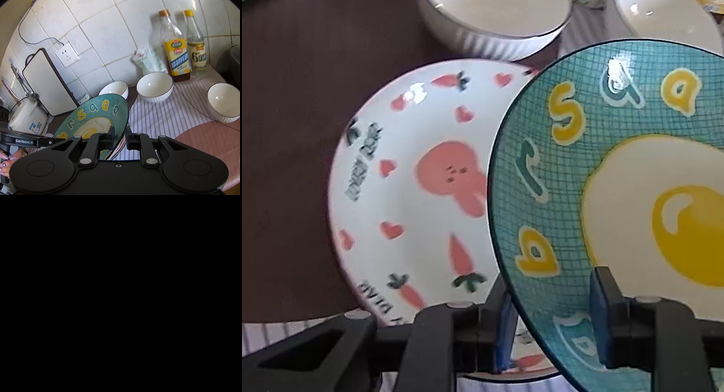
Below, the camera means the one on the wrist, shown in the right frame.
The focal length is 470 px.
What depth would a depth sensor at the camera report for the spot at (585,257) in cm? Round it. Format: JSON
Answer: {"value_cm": 18}
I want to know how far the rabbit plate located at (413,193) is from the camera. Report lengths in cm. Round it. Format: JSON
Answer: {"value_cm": 31}
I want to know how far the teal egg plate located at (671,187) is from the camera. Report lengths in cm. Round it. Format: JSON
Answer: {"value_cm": 21}
